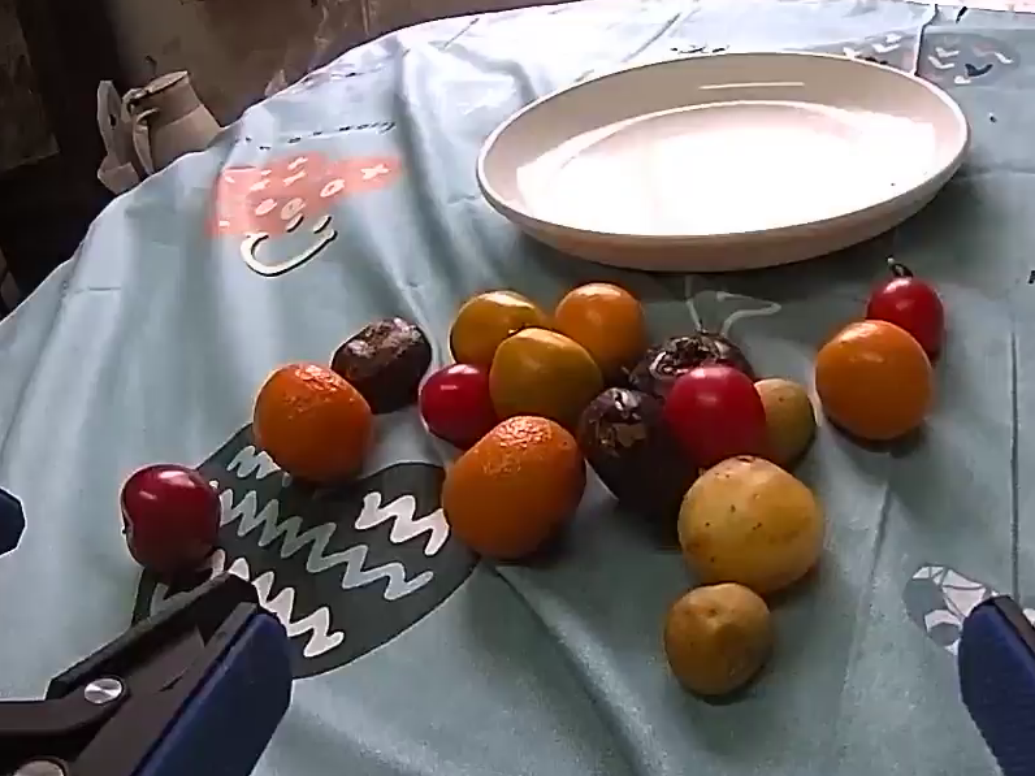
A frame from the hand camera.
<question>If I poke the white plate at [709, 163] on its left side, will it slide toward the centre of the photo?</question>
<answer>no</answer>
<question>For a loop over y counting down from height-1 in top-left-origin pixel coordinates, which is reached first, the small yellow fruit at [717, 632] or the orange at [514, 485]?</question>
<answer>the small yellow fruit</answer>
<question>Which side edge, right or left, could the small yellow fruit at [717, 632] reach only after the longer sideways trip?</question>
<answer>left</answer>
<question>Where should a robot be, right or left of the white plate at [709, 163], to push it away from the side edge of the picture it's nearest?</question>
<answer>right</answer>
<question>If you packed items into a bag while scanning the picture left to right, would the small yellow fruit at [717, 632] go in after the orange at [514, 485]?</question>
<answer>yes</answer>
